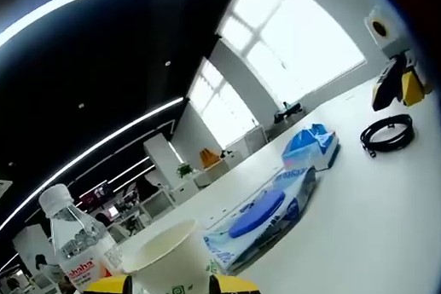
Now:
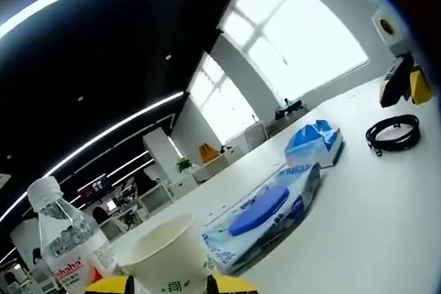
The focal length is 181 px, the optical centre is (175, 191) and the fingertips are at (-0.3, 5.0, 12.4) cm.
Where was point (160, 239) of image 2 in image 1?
[164, 244]
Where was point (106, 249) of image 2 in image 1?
[115, 251]
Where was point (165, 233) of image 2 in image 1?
[169, 238]
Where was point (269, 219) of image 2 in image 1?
[266, 221]
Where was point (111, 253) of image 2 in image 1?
[119, 254]
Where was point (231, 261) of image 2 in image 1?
[230, 260]
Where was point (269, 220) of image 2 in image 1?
[266, 222]
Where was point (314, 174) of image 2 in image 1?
[309, 177]
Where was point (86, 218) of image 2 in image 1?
[95, 222]
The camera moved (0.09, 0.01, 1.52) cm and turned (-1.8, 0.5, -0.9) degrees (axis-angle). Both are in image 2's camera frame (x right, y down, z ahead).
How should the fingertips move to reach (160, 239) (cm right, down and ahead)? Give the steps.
Match in image 1: (164, 244)
Lens distortion: small
Corrected for the turn = (164, 244) rotated by (1.8, -0.5, 0.9) degrees = (162, 238)
Shift in x = 162 - 160 = 2 px, too small to triangulate
Estimated depth ~ 15.2 cm
Right of the camera = (x - centre x) * depth / focal length = (160 - 175) * 15.2 / 181 = -1.3 cm
Down from the camera = (y - centre y) * depth / focal length = (239 - 191) * 15.2 / 181 = 4.0 cm
Offset = (right, down, depth) - fingertips = (-1.3, 4.0, 15.2) - (-0.3, 5.0, 12.4) = (-1.0, -1.0, 2.8) cm
Is that point where the fingertips would close? no
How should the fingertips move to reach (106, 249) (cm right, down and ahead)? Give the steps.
Match in image 1: (115, 251)
Lens distortion: small
Corrected for the turn = (115, 251) rotated by (1.8, -0.5, 0.9) degrees = (113, 244)
Shift in x = 113 - 106 = 7 px, too small to triangulate
Estimated depth ~ 13.5 cm
Right of the camera ~ -5.7 cm
Down from the camera ~ 4.7 cm
Offset = (right, down, depth) - fingertips = (-5.7, 4.7, 13.5) - (-0.3, 5.0, 12.4) = (-5.4, -0.3, 1.1) cm
Is that point where the fingertips would close? no
